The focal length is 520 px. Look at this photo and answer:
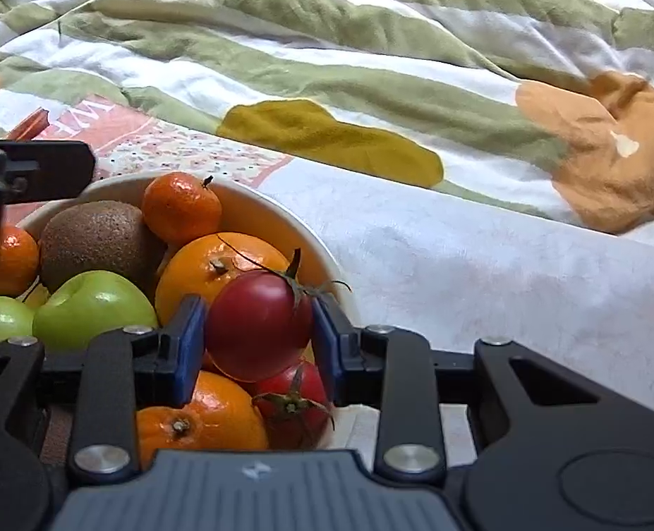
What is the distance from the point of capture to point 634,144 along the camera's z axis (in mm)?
541

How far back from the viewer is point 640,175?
1.686ft

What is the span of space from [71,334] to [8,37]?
2.611 feet

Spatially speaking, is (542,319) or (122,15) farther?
(122,15)

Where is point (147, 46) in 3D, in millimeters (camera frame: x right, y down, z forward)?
(-258, -315, 683)

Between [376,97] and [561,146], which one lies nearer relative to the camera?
[561,146]

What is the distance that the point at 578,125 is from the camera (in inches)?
21.49

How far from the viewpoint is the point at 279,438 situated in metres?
0.199

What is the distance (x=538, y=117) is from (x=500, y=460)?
1.862 ft

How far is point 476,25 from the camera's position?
643 millimetres

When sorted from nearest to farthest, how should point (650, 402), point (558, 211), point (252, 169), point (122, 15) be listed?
1. point (650, 402)
2. point (252, 169)
3. point (558, 211)
4. point (122, 15)

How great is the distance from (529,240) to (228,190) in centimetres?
16.9

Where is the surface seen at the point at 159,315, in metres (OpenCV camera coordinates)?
(-0.069, 0.022, 0.211)

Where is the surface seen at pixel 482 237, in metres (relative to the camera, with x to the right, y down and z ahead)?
(0.087, -0.014, 0.285)

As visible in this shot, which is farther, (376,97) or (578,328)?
(376,97)

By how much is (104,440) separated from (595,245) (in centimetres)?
29.3

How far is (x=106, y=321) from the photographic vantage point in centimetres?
19.0

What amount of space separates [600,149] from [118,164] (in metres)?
0.505

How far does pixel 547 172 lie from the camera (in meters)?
0.529

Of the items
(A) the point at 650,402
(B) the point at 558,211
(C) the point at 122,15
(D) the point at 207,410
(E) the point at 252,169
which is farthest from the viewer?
(C) the point at 122,15

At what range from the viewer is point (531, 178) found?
528 mm

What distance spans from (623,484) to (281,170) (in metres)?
0.296

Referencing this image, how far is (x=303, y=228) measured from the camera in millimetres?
241
